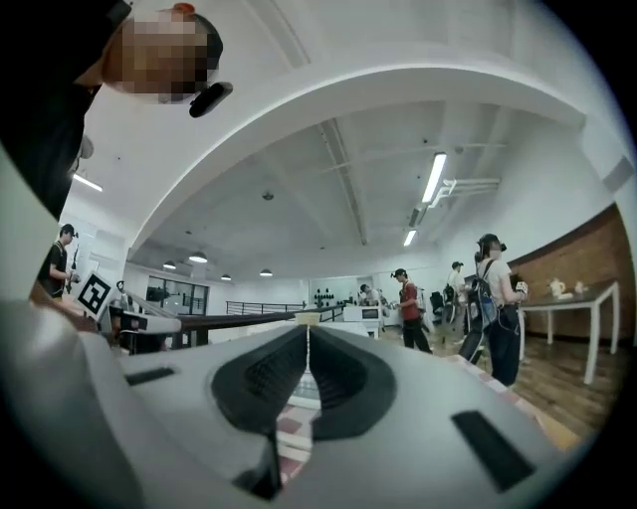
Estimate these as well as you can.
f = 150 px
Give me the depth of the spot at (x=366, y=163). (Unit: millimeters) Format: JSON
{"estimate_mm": 2491}
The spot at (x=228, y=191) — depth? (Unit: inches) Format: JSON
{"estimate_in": 123.2}
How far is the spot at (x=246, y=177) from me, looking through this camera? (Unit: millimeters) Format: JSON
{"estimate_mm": 2821}
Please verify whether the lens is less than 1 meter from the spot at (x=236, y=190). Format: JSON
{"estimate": false}
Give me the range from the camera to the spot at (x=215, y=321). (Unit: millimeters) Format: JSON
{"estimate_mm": 786}
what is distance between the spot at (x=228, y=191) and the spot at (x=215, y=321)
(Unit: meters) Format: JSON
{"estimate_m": 3.320}
